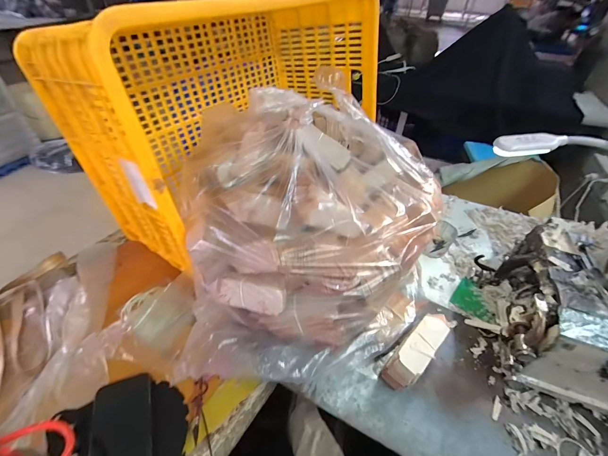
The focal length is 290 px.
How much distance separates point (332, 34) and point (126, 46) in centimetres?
45.1

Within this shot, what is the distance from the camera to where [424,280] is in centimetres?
55.7

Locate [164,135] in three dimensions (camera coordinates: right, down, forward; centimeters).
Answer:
(-31.1, -20.7, 65.1)

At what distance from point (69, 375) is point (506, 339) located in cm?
68.3

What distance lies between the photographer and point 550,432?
394mm

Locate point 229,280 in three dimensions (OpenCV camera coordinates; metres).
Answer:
(-0.100, 0.070, 0.390)

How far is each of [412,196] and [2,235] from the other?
2.561 meters

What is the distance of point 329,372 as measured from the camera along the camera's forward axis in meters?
0.434

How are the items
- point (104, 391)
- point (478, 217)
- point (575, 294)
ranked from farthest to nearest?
point (478, 217) → point (104, 391) → point (575, 294)

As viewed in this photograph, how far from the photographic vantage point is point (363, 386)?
422mm

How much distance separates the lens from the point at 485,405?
0.415m

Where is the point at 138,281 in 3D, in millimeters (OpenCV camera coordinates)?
(-341, 109, 597)

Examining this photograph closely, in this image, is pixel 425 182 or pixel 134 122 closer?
pixel 134 122

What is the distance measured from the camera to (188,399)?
1.463 feet

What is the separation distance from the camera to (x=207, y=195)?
41.5 centimetres

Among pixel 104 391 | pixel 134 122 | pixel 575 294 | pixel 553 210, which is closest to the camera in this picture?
pixel 134 122

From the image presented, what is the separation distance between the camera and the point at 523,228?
64.6cm

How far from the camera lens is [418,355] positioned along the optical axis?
40.2 cm

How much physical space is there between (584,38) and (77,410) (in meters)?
2.162

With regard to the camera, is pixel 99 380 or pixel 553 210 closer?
pixel 99 380

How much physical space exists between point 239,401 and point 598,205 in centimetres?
137.0

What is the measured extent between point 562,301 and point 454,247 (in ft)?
0.790
